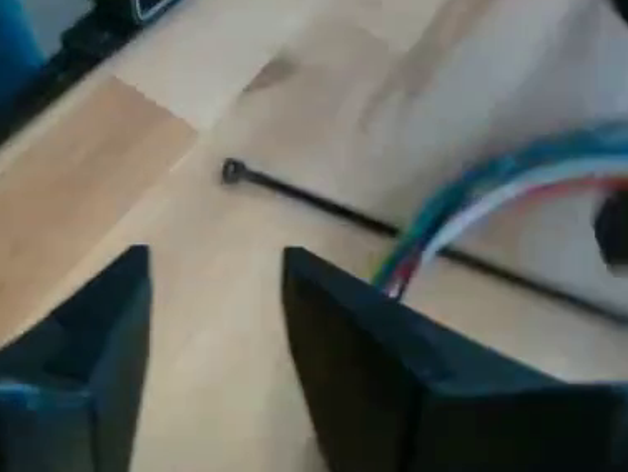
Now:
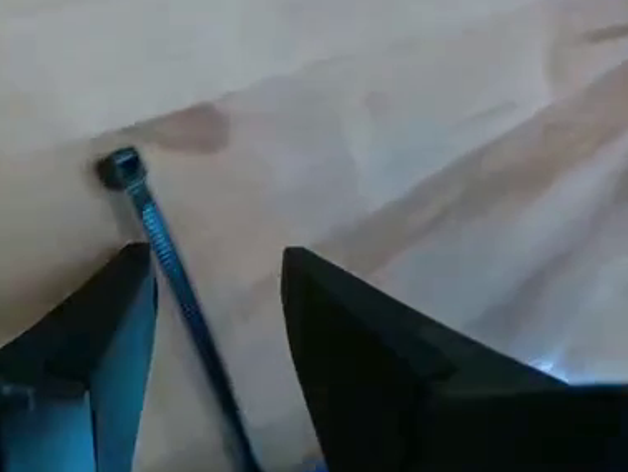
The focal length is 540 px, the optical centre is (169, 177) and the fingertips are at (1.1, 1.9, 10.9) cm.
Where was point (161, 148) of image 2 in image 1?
[261, 89]
